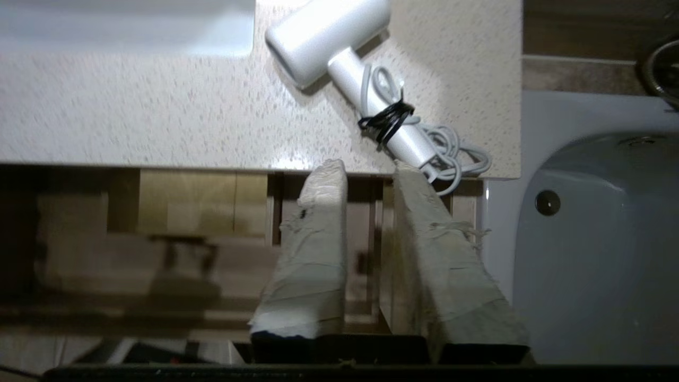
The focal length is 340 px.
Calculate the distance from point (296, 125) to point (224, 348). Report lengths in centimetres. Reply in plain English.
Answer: 63.5 centimeters
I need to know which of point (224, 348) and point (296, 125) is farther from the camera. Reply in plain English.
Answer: Point (224, 348), it's more distant.
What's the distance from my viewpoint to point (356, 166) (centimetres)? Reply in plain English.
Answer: Looks like 41.9 centimeters.
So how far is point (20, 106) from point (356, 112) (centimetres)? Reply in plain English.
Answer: About 42.1 centimeters apart.
